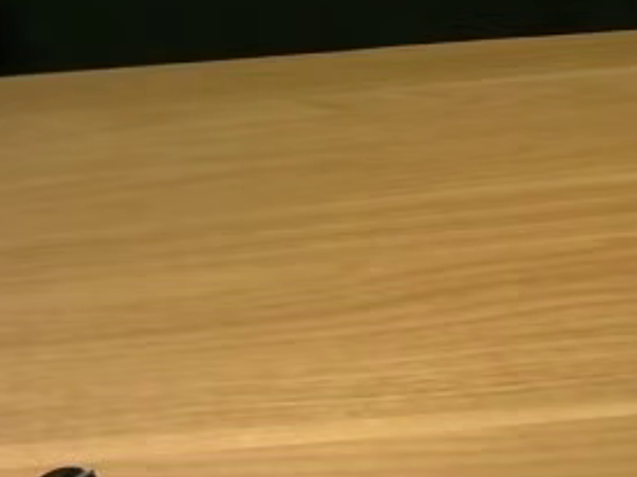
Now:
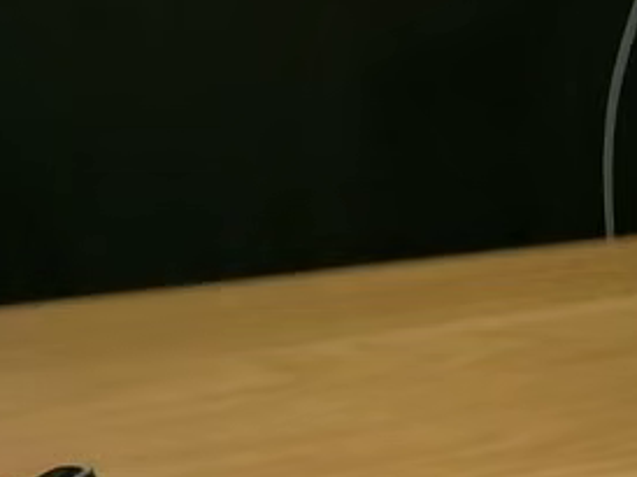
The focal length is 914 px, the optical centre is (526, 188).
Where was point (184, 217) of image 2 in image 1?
[241, 20]
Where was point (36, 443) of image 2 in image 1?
[96, 151]
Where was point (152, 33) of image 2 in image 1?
out of view
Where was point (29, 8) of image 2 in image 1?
out of view
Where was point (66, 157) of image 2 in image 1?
out of view
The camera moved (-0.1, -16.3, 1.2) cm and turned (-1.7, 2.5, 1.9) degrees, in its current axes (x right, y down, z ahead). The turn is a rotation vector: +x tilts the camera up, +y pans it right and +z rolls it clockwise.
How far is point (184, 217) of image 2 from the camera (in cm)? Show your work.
Same point in image 1: (241, 20)
Lens distortion: small
Corrected for the turn = (241, 20) rotated by (1.7, -2.5, -1.9) degrees = (189, 0)
Parallax in y = 0 - 217 = -217 px
Pixels from centre = 0 - 188 = -188 px
Depth = (focal length · move down - pixels from centre · move ahead) / parallax = (914 · (-16.3) - (-188) · 1.2) / (-217) = (-14898.2 - (-225.6)) / (-217) = -14672.6 / (-217) = 67.6 cm
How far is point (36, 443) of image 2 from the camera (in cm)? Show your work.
Same point in image 1: (96, 151)
Lens distortion: too large to triangulate
Depth ≈ 48.1 cm
